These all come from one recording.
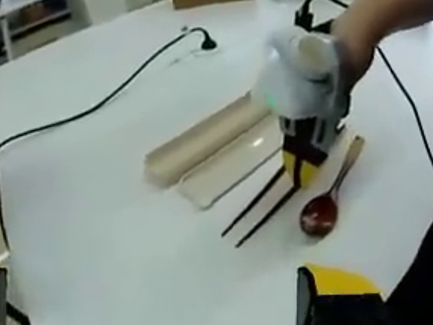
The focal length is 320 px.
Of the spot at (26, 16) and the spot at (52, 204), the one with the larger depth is the spot at (26, 16).
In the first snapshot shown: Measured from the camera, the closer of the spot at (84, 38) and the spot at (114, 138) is the spot at (114, 138).
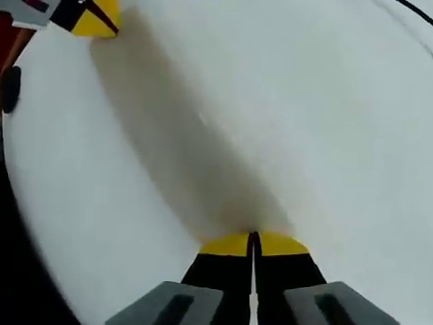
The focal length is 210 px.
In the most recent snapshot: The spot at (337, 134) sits 142mm from the camera.
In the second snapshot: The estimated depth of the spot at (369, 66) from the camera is 136mm.
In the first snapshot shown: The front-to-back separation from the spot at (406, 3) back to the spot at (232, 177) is 169mm.
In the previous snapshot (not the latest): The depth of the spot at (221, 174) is 417mm.
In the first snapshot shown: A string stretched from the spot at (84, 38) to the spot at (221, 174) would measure 820mm.
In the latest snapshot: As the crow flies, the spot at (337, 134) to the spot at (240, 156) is 77mm.
